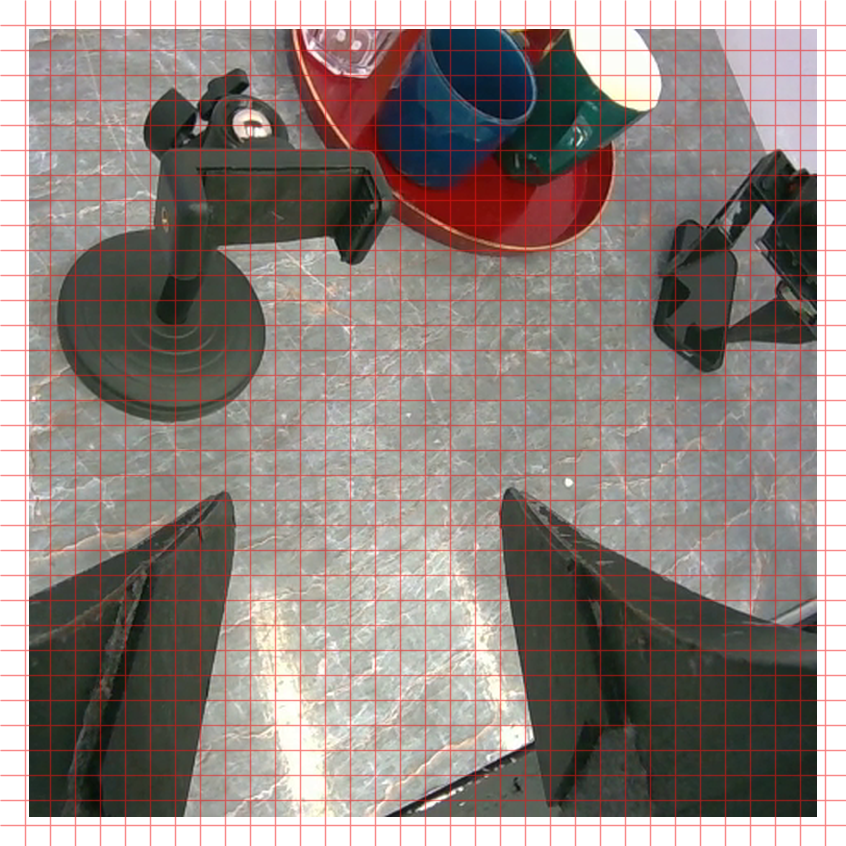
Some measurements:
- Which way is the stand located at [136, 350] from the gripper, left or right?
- left
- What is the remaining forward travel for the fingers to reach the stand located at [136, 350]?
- about 16.7 centimeters
